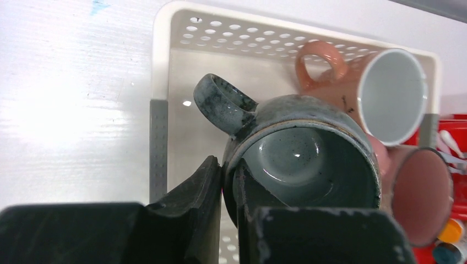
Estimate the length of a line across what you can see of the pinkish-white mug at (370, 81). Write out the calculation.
Actual span ≈ 12.0 cm
Opposite edges: (307, 43), (422, 114)
Span in pixels = √((422 − 307)² + (114 − 43)²) = 135 px
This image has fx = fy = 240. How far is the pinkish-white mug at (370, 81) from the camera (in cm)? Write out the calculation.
Distance = focal length × actual span / span in pixels = 240 × 12.0 / 135 = 21.3 cm
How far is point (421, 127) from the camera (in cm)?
26.4
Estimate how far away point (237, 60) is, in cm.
25.1
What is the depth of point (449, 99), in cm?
39.6
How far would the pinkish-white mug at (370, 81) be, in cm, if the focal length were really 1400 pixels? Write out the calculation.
Distance = focal length × actual span / span in pixels = 1400 × 12.0 / 135 = 124.4 cm
